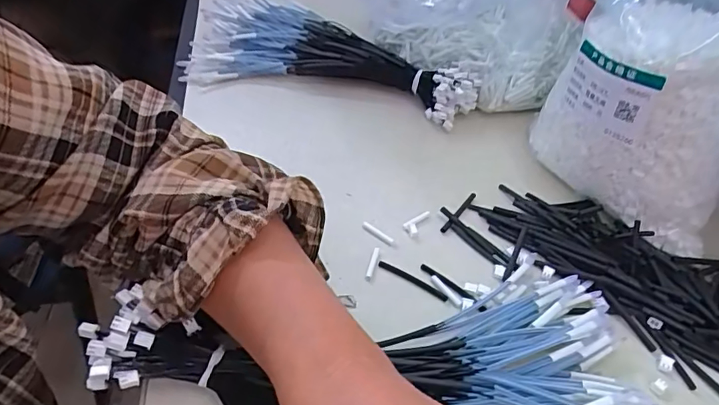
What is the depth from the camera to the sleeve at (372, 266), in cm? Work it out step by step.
Opposite edges: (378, 247), (367, 280)
Actual size across the view ≈ 2.3 cm
Size in the image = √((378 − 367)² + (280 − 247)²) = 35 px
Focal length ≈ 500 px
Distance from the camera = focal length × actual size ÷ size in the image = 500 × 2.3 ÷ 35 = 32.9 cm
